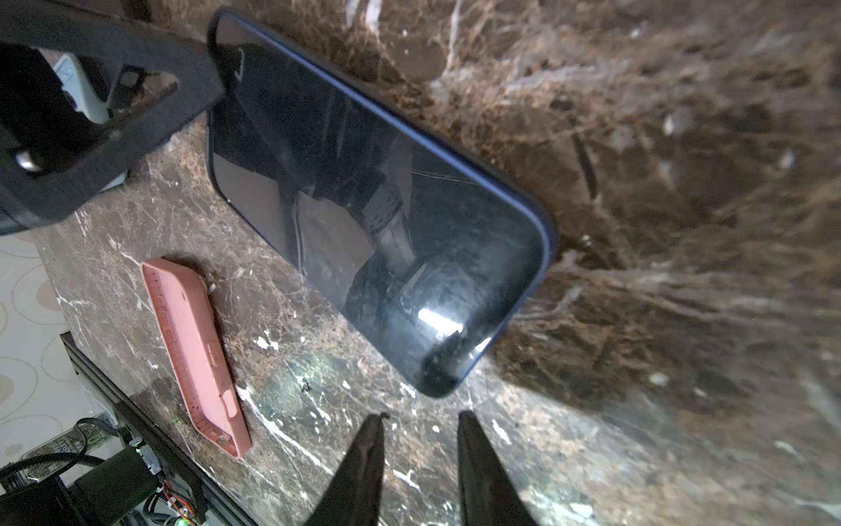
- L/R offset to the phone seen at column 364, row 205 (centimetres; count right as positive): -1.7
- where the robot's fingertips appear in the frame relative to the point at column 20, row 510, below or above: above
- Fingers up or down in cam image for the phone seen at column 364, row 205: up
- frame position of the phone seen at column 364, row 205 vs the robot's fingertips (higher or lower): higher
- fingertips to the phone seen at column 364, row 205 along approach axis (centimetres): 3.2
